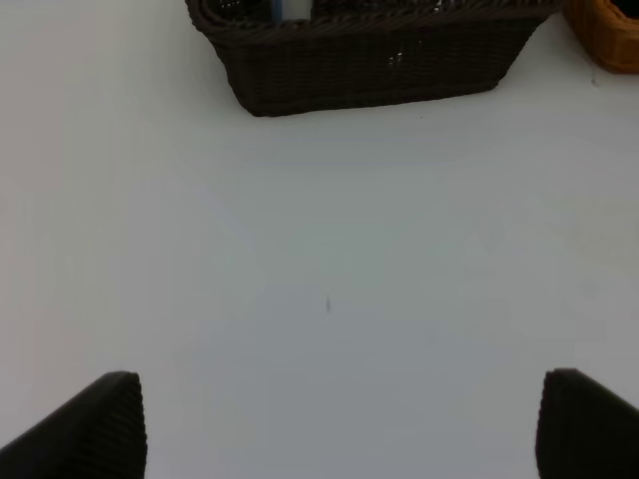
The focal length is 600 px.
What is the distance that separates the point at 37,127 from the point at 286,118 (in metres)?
0.208

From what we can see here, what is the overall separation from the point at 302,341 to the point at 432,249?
12.4 cm

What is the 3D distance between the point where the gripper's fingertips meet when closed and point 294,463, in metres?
0.260

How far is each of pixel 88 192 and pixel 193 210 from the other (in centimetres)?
8.3

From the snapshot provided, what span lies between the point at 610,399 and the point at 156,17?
1.968 feet

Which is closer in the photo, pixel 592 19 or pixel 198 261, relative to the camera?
pixel 198 261

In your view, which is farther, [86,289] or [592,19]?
[592,19]

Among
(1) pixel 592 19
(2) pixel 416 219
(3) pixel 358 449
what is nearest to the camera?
(3) pixel 358 449

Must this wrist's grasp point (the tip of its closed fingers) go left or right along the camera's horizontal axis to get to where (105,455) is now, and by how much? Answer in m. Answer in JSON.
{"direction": "left", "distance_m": 0.041}

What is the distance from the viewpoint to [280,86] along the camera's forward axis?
1.639 feet

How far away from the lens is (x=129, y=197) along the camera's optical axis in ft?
1.554

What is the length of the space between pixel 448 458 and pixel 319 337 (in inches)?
4.35

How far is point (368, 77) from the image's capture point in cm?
50.9

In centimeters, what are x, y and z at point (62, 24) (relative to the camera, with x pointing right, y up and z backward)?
(-25.4, 21.2, -59.2)

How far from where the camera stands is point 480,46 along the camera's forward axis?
19.67 inches

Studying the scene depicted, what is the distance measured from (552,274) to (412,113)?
19.1 centimetres

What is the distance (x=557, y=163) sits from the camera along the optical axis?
513mm

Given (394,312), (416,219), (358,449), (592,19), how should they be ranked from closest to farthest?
(358,449) < (394,312) < (416,219) < (592,19)

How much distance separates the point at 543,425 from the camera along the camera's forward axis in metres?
0.119

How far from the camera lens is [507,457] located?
369mm

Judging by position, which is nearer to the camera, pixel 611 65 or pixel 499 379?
pixel 499 379

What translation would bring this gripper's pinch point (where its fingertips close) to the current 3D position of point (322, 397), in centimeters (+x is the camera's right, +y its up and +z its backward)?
(-0.5, -6.8, -26.2)

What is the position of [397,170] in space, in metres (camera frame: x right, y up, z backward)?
(0.061, 0.061, -0.502)

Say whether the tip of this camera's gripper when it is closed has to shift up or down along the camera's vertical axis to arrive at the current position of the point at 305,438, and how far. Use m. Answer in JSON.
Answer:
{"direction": "down", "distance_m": 0.089}

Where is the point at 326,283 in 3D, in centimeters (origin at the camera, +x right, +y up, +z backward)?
(0.1, -2.9, -43.5)

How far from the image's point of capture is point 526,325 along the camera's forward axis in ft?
1.383

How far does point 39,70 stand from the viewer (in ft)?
1.813
